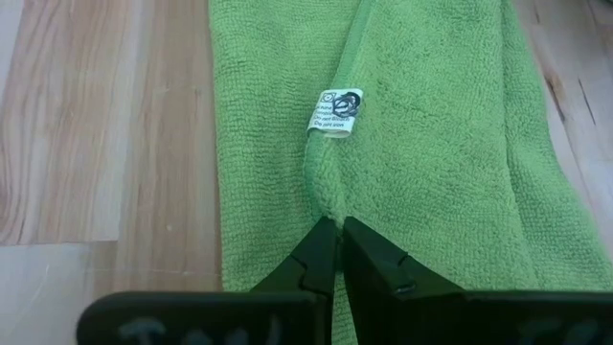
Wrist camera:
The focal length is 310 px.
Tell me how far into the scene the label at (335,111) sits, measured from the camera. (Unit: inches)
4.9 inches
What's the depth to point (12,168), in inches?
4.2 inches
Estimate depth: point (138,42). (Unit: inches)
5.1 inches
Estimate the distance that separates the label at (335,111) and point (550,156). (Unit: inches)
4.3 inches
